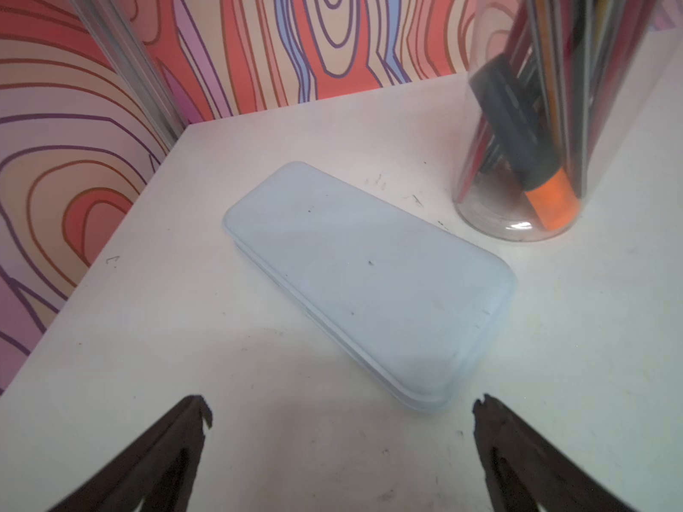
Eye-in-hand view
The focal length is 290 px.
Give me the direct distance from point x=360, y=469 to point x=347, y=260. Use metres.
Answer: Approximately 0.103 metres
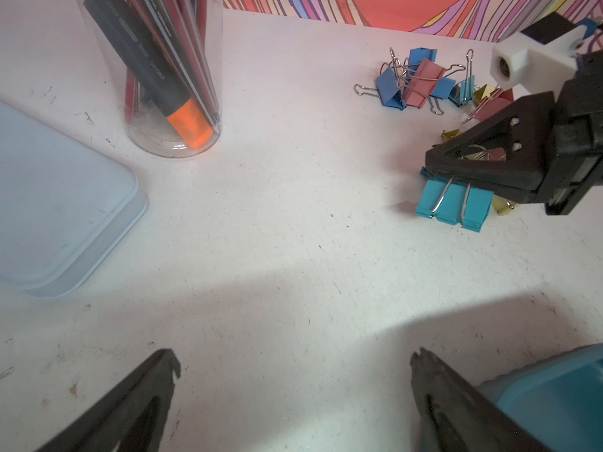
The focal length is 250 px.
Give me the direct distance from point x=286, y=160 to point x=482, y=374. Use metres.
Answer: Approximately 0.238 metres
